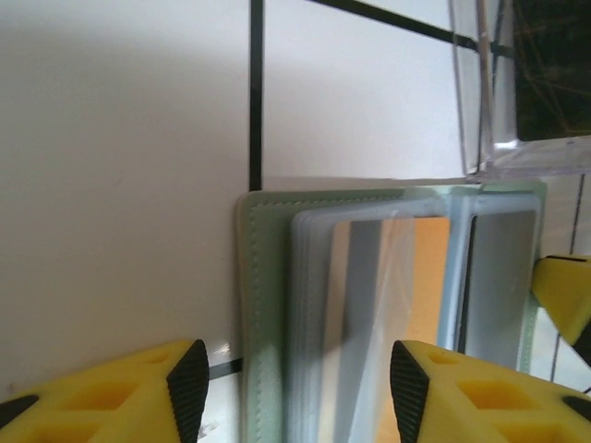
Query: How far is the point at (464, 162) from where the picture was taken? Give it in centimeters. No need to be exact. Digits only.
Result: 14
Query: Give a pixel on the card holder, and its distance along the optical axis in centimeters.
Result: (266, 277), 10 centimetres
